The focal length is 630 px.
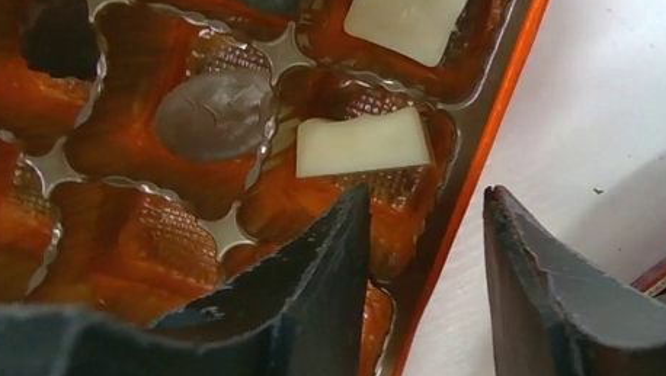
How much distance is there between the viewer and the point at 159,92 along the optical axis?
0.543 feet

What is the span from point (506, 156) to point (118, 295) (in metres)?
0.114

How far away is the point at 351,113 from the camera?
16.6 cm

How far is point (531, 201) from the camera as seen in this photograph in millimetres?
184

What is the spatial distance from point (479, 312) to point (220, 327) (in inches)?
5.37

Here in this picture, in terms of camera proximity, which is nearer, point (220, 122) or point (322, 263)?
point (322, 263)

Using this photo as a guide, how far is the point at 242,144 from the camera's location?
163 mm

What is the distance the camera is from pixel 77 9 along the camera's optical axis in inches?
6.32

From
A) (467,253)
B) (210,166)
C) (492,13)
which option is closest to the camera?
(492,13)

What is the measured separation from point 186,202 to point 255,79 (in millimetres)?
34

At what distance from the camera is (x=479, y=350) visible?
0.198 meters

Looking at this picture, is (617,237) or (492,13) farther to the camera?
(617,237)

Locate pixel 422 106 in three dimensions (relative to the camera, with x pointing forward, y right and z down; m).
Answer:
(0.159, 0.023, -0.021)

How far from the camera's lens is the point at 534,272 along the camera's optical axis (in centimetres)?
8.9

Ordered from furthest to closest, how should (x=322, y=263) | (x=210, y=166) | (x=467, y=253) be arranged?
(x=467, y=253) → (x=210, y=166) → (x=322, y=263)

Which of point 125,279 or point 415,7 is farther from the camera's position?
point 125,279

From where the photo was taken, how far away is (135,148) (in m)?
0.165

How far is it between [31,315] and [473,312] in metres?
0.171

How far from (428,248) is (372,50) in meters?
0.052

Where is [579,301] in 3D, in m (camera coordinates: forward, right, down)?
(0.077, 0.031, 0.014)

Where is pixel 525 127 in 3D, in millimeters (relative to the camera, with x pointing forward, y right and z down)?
(179, 57, -18)

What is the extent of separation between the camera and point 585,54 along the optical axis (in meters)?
0.171
